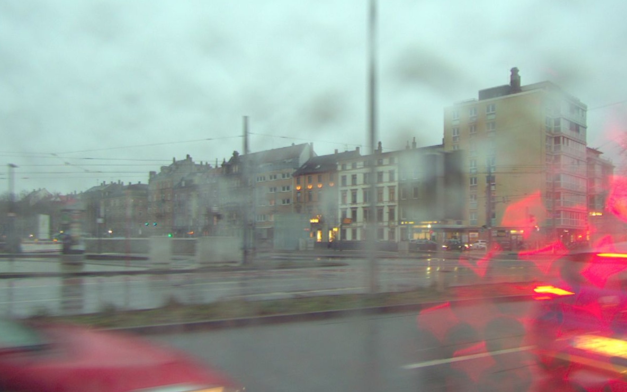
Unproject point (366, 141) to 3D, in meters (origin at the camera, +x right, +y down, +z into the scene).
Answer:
(1.11, -1.11, 11.37)

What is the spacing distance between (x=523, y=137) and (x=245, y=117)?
2577 inches

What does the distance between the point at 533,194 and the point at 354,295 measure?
76.1m

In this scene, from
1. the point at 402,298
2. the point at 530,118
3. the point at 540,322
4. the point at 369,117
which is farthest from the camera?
the point at 530,118

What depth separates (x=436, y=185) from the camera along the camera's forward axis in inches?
508

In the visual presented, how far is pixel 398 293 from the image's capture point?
11454 mm

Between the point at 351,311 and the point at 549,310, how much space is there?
448cm

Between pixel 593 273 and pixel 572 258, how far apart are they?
23 cm

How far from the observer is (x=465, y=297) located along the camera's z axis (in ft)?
35.2

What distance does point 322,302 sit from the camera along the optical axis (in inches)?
378

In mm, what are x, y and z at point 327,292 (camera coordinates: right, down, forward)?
(296, 2029, 11345)

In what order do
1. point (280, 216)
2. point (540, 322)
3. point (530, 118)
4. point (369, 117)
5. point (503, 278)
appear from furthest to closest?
point (530, 118) > point (280, 216) > point (503, 278) > point (369, 117) > point (540, 322)

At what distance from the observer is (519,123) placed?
269 ft

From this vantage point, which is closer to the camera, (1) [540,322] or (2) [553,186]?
(1) [540,322]

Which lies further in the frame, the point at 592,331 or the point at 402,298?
the point at 402,298

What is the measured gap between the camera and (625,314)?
4.57 m

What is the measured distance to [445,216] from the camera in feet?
41.9

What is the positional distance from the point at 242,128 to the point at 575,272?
2243 centimetres

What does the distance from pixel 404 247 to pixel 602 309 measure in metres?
48.7

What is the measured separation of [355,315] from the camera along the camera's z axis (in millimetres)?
8813

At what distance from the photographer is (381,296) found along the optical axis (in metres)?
10.9

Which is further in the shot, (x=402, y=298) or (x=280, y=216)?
(x=280, y=216)

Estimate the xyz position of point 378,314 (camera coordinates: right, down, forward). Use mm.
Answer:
(1098, 1938, 8870)
